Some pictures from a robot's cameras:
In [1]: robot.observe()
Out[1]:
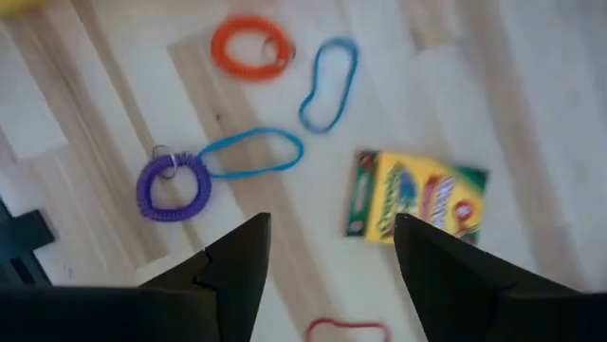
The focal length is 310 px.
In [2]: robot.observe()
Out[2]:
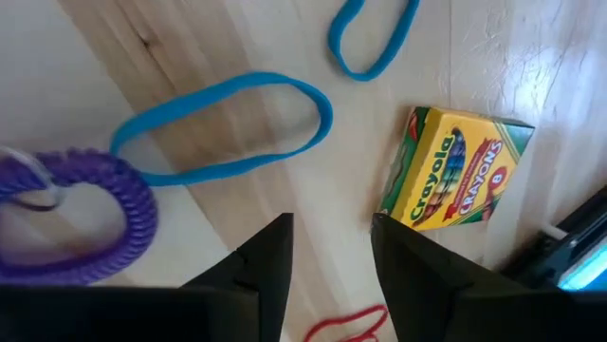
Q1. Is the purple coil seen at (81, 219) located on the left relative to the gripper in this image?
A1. Yep

